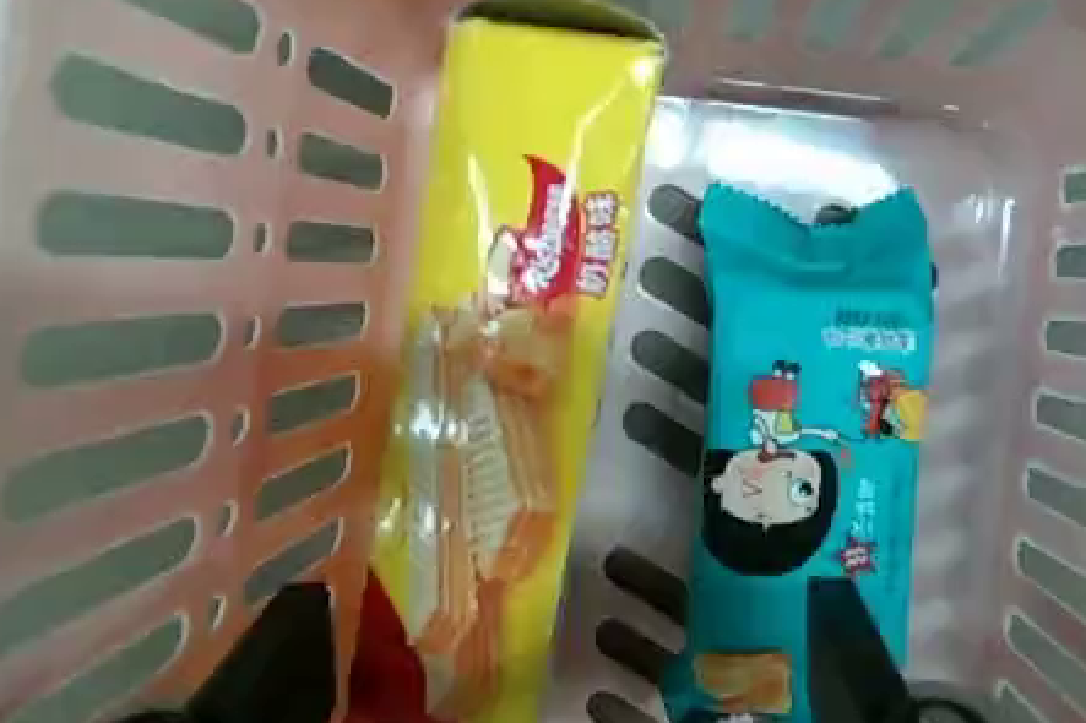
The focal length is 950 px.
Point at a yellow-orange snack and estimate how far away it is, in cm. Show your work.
Location: (552, 72)
Edge pixels: (395, 409), (586, 440)
Span in the image = √((586 - 395)² + (440 - 409)²) = 193 px
True span ≈ 3.0 cm
Depth = focal length × true span / span in the image = 950 × 3.0 / 193 = 14.8 cm
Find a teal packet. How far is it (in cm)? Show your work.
Location: (824, 322)
Edge pixels: (780, 722), (821, 226)
Span in the image = √((821 - 780)² + (722 - 226)²) = 498 px
True span ≈ 10.6 cm
Depth = focal length × true span / span in the image = 950 × 10.6 / 498 = 20.2 cm
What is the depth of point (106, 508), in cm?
13.2
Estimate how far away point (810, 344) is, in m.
0.20
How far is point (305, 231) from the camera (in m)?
0.18
